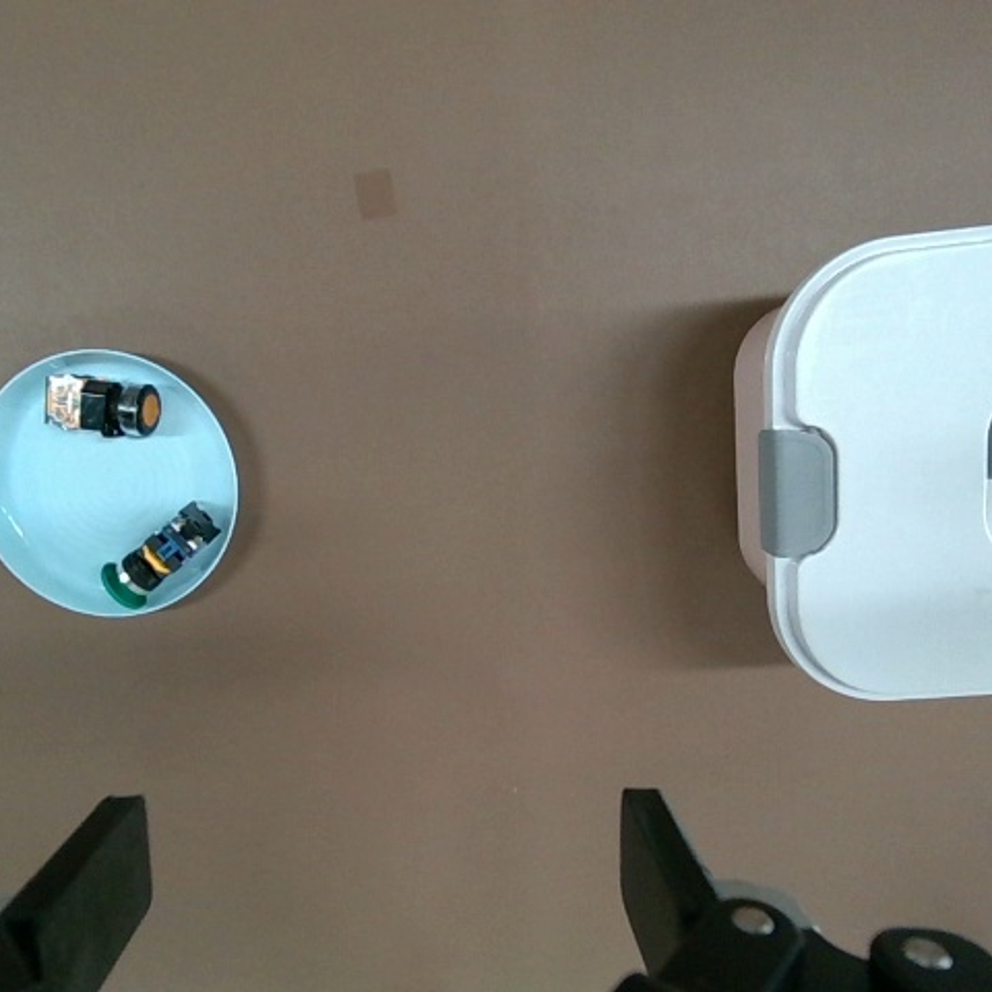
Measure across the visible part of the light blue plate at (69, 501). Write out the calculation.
Real size ≈ 18.3 cm
Edge pixels: (104, 352), (104, 614)
Size in the image = 614 − 352 = 262 px
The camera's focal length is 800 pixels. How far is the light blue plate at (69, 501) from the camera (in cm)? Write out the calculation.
Depth = focal length × real size / size in the image = 800 × 18.3 / 262 = 55.9 cm
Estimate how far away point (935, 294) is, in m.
0.377
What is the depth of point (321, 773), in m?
0.599
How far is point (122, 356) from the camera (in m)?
0.528
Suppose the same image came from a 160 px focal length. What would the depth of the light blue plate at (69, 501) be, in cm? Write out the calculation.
Depth = focal length × real size / size in the image = 160 × 18.3 / 262 = 11.2 cm
